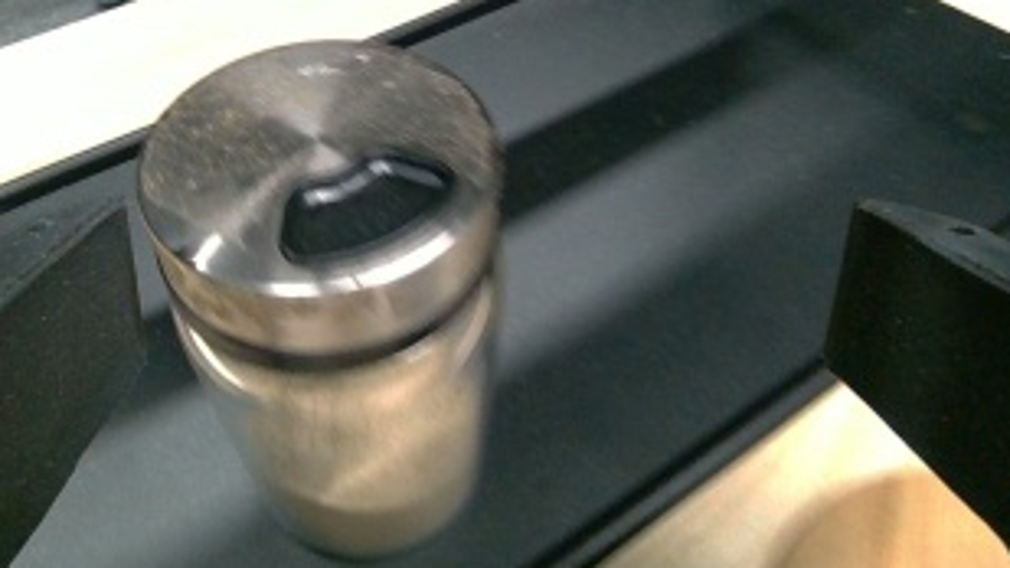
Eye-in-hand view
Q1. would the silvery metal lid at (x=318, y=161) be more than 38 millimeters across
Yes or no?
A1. Yes.

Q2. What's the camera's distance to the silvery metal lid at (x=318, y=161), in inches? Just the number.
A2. 4.1

